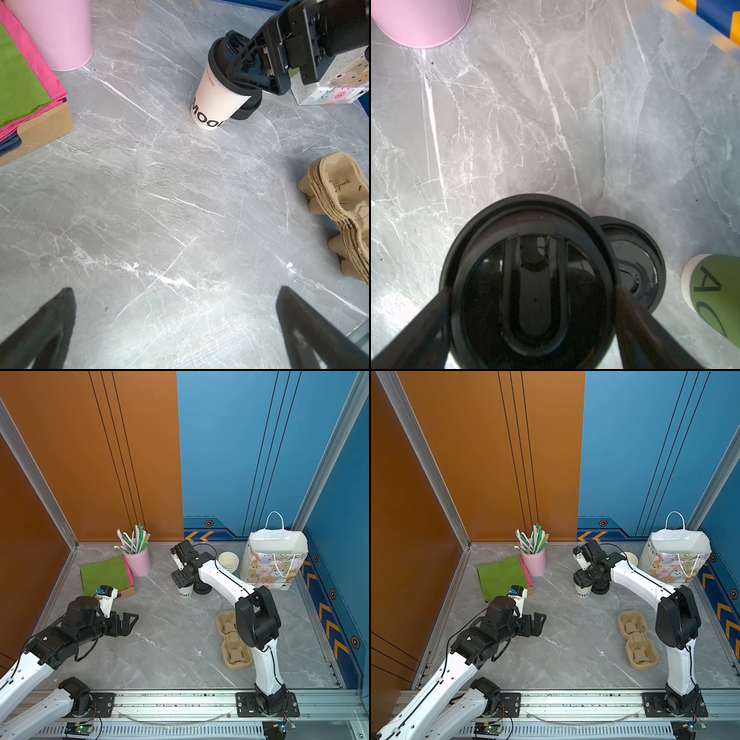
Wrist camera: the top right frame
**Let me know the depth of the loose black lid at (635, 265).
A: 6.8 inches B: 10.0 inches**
A

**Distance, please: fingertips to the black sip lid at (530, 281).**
0.6 inches

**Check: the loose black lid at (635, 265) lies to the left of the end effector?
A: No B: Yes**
A

